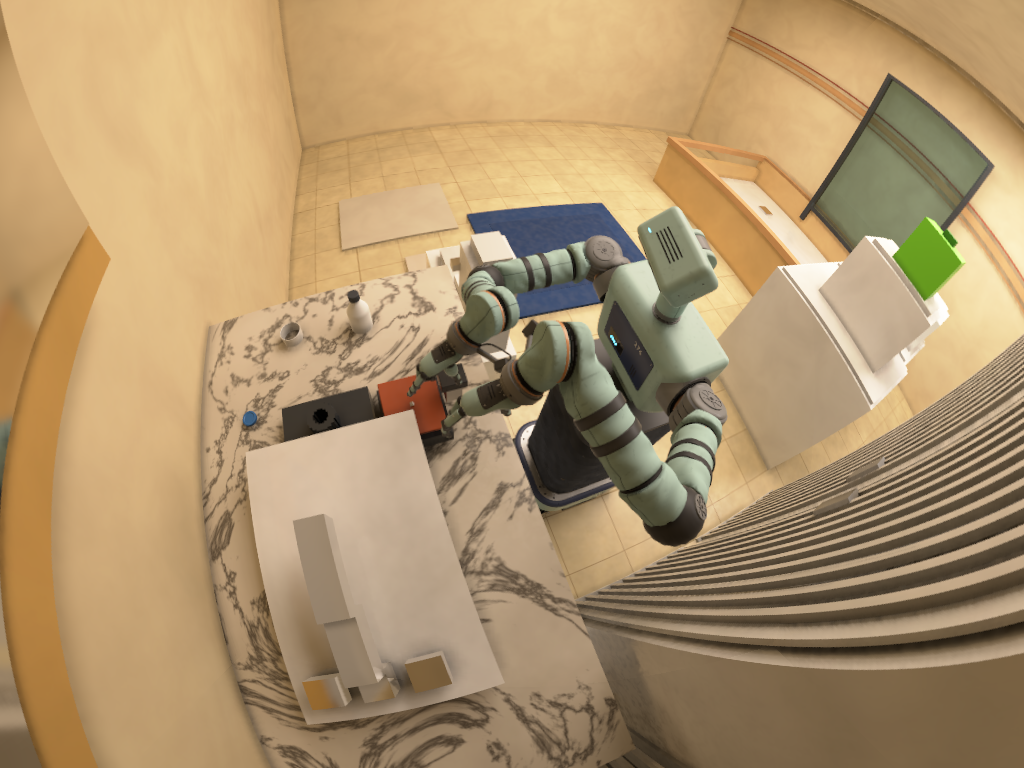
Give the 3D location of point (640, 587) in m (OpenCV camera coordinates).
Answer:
(0.454, 0.718, 1.180)

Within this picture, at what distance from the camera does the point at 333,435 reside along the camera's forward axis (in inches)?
31.77

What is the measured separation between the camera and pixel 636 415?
103.4cm

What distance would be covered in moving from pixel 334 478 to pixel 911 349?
10.135ft

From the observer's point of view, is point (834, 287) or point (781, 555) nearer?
point (781, 555)

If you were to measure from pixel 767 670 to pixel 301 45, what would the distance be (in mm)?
4524

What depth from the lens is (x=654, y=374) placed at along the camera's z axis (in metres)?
0.790

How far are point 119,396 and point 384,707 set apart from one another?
832 mm

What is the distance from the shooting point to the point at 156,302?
2.268 ft

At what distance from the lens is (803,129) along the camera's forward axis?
2.821m

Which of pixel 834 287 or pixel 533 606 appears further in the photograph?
pixel 834 287

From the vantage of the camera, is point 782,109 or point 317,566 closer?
point 317,566

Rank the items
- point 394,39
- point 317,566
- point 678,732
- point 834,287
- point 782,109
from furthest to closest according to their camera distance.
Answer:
point 782,109 → point 394,39 → point 834,287 → point 678,732 → point 317,566

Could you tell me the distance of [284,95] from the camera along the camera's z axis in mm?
2283

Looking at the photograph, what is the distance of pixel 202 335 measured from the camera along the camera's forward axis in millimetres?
954

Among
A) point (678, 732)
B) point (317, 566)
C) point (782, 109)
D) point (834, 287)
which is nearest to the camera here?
point (317, 566)

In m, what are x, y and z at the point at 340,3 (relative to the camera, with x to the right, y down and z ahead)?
(-1.510, -3.351, 1.955)

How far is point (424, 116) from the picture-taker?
132.82 inches

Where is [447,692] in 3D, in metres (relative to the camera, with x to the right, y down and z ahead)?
(-0.126, 0.600, 0.576)

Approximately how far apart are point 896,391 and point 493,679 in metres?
4.547

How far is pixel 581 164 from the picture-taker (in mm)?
3401

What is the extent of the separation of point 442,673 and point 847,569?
69.3 centimetres

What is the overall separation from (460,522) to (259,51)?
9.900 feet
